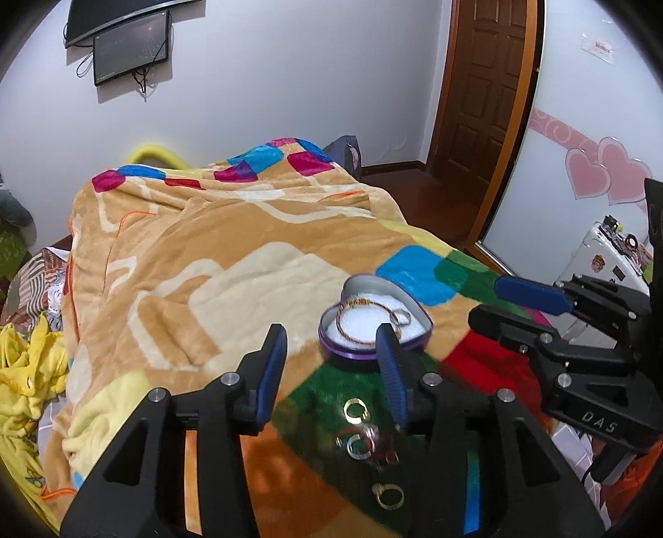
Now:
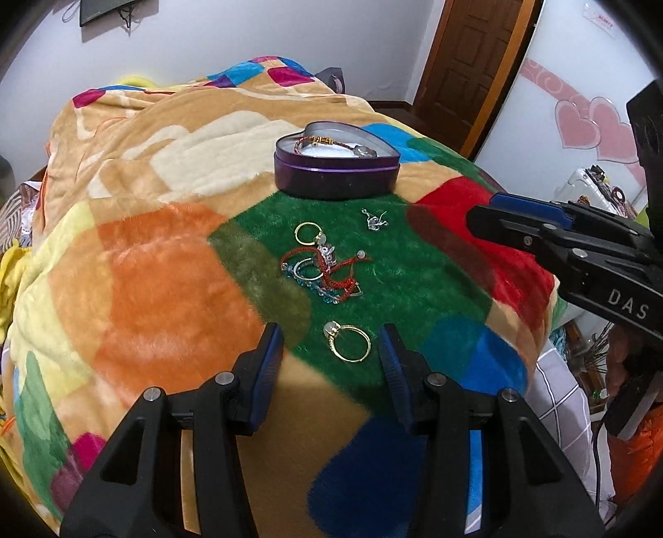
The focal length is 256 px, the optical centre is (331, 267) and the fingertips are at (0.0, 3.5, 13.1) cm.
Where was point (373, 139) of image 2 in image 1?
[406, 299]
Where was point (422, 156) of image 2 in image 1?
[449, 291]
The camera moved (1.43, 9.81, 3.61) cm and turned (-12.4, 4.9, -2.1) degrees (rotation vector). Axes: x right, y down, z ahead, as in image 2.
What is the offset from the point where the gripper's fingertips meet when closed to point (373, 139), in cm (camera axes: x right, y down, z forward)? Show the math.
Same point in image 1: (406, 299)
Lens distortion: too large to triangulate
Depth by eye ≈ 21.4 cm
Right of the camera ≈ 3.9 cm
Down from the camera ≈ -11.9 cm
Offset = (right, down, depth) − fingertips = (3.9, -11.9, 21.4) − (0.0, 3.5, 13.1) = (3.9, -15.4, 8.3) cm
Would the fingertips close on that exact spot? no
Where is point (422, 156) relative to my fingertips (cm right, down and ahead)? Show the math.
Same point in image 1: (449, 291)
Lens distortion: too large to triangulate
Depth by eye ≈ 26.2 cm
Right of the camera ≈ 10.4 cm
Down from the camera ≈ -12.8 cm
Offset = (right, down, depth) − fingertips = (10.4, -12.8, 26.2) − (0.0, 3.5, 13.1) = (10.4, -16.3, 13.1) cm
Would the fingertips close on that exact spot? no
